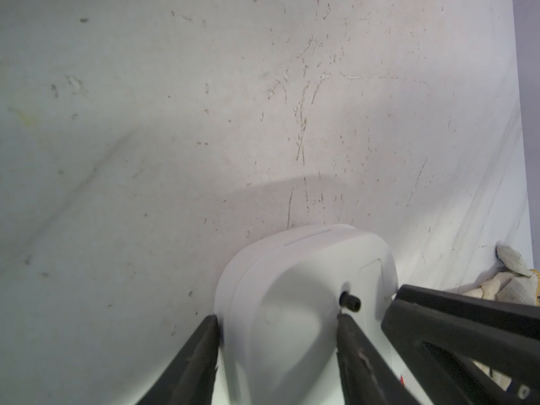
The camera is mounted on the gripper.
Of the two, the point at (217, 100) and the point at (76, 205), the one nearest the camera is the point at (76, 205).
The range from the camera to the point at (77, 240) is 85 mm.
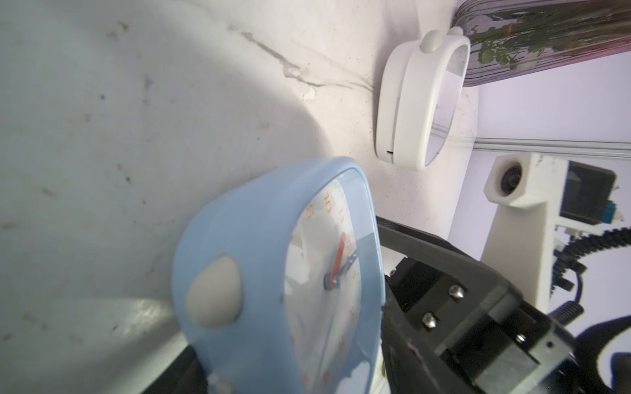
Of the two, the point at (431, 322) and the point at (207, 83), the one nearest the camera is the point at (207, 83).
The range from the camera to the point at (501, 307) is 111 mm.
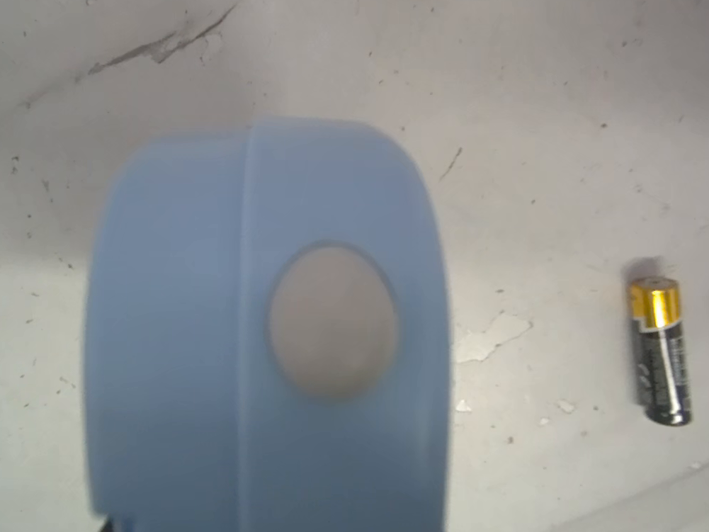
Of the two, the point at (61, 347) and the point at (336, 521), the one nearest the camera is the point at (336, 521).
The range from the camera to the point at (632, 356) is 204 mm.
